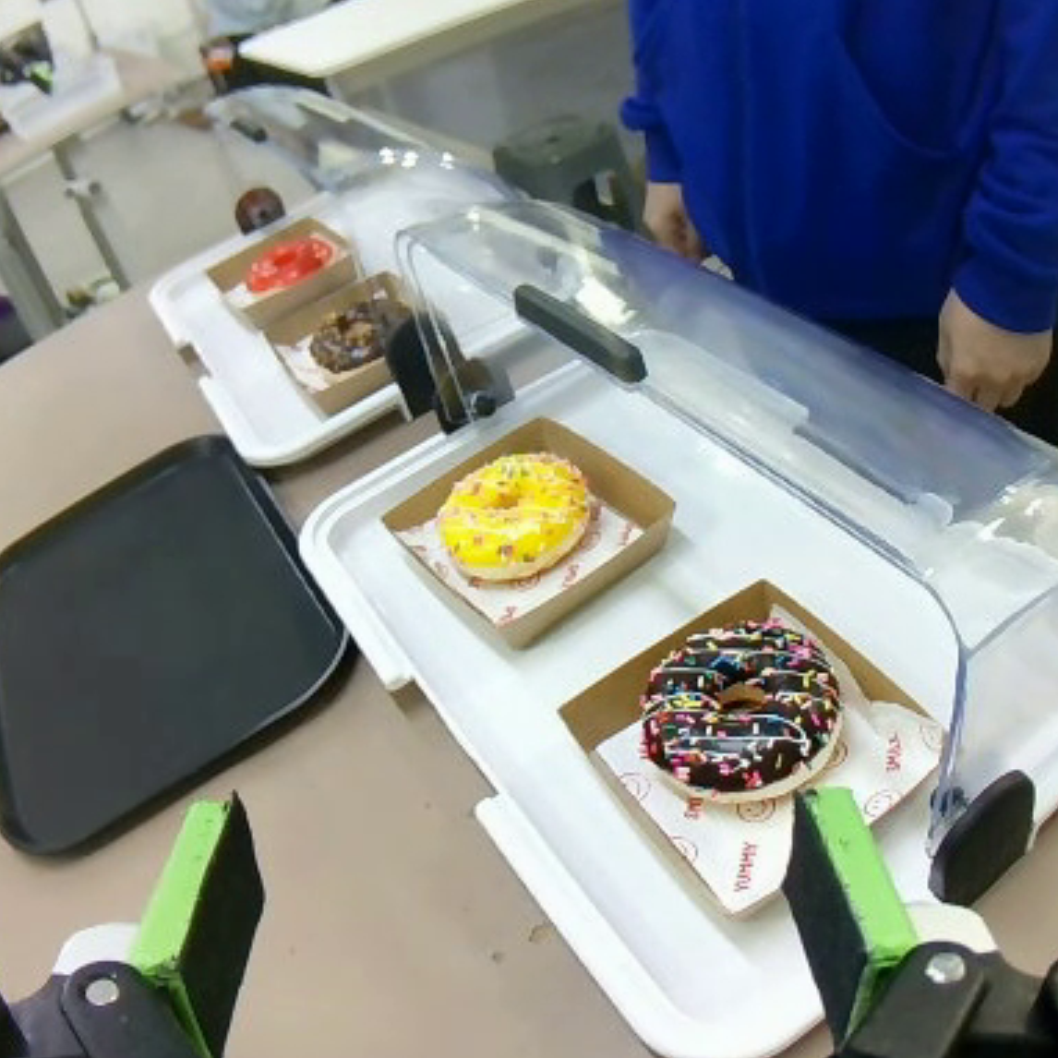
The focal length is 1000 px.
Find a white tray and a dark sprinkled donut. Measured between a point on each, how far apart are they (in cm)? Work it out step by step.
White tray: at (533, 848), depth ≈ 43.1 cm
Dark sprinkled donut: at (743, 707), depth ≈ 44.6 cm
Gap across the image ≈ 11.4 cm
Depth gap = 44.6 - 43.1 = 1.5 cm
Total distance = √(gap across the image² + depth gap²) = √(11.4² + 1.5²) = 11.5 cm
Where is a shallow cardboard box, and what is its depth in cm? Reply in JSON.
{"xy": [638, 541], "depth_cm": 55.3}
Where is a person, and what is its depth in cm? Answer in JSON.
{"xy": [890, 40], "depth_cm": 58.5}
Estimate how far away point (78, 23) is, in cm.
425.5
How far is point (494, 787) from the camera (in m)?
0.49
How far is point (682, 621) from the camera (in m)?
0.54
